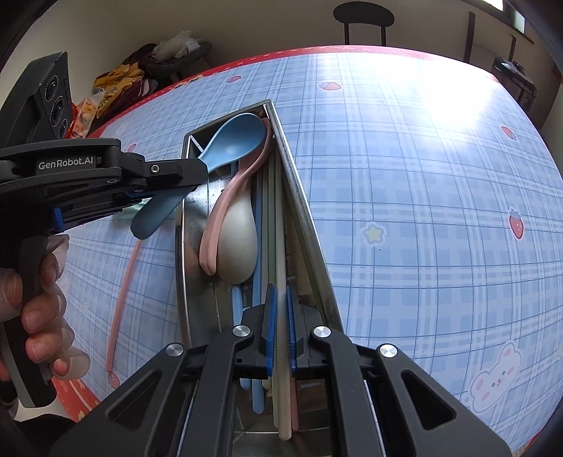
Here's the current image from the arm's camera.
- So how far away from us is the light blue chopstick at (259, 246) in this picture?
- 14.9 centimeters
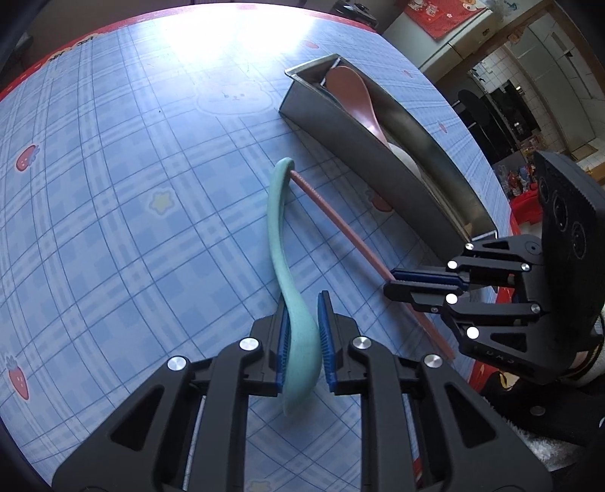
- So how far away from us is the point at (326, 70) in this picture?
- 16.6 centimeters
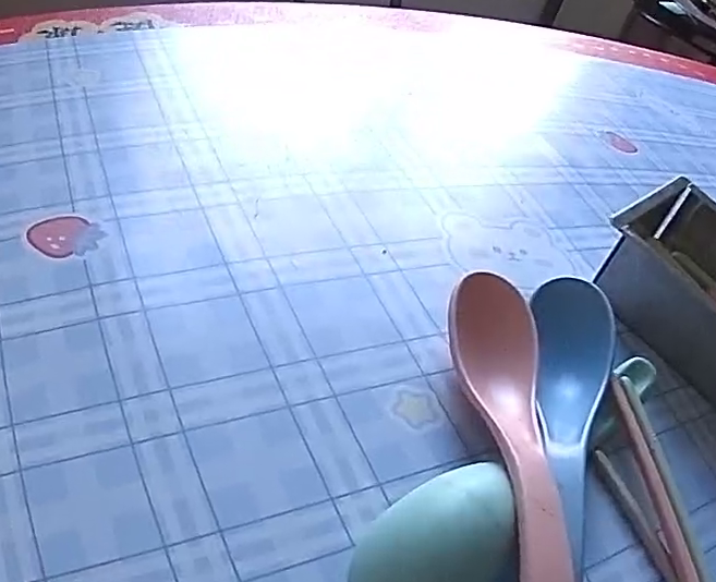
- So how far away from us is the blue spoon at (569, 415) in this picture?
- 21.5 centimeters
